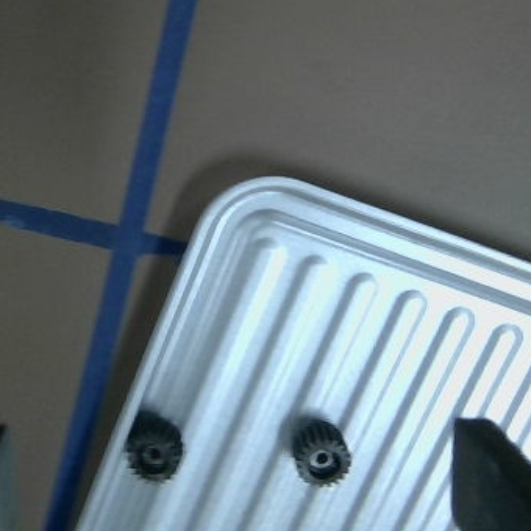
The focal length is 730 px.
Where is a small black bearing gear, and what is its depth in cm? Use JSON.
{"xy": [155, 449], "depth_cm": 28.2}
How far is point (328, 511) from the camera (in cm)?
29.4
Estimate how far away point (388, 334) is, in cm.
27.8
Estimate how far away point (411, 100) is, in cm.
26.2
